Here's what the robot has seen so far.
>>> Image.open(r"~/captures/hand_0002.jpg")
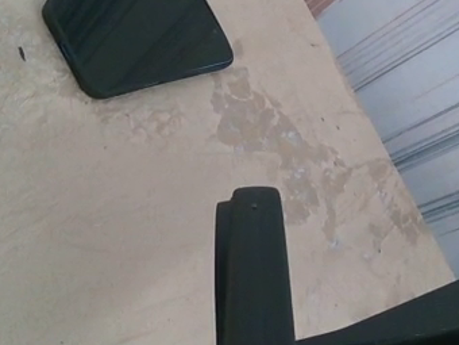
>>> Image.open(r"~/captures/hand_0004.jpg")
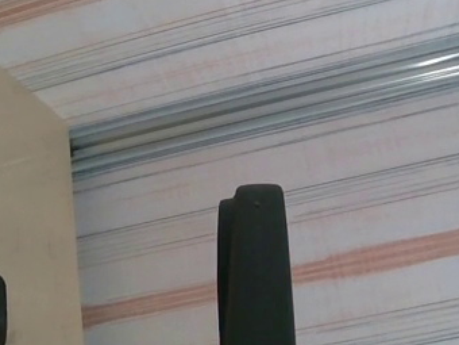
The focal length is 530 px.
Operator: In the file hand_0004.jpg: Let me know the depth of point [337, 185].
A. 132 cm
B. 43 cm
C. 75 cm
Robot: C
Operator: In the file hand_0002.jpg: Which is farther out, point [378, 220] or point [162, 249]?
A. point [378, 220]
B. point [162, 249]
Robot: A
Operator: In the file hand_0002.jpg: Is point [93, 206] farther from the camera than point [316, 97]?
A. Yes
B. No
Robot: B
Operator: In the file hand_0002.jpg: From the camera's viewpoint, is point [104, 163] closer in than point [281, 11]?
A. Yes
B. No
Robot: A
